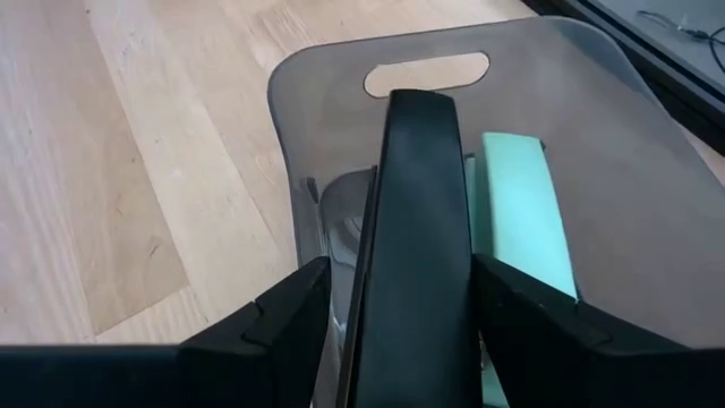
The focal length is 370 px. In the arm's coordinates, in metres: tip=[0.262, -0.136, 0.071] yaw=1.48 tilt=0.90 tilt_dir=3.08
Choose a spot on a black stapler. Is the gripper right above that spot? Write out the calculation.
Black stapler: at (414, 221)
Where the gripper would land: (399, 269)
Gap right in the picture ≈ 0.004 m
Gap up in the picture ≈ 0.009 m
Picture right, in the arm's axes = (cos(yaw), sin(yaw)) = (cos(1.48), sin(1.48)) = (0.091, 0.996)
Picture up, in the arm's axes = (-sin(yaw), cos(yaw)) = (-0.996, 0.091)
Move = gap right × picture right + gap up × picture up = 0.004 × (0.091, 0.996) + 0.009 × (-0.996, 0.091) = (-0.009, 0.005) m
Goal = tip + move = (0.262, -0.136) + (-0.009, 0.005) = (0.253, -0.131) m
Length of the move = √((-0.009)² + 0.005²) = 0.010 m
Lined up (within 0.02 m)? 0.010 < 0.02, so yes
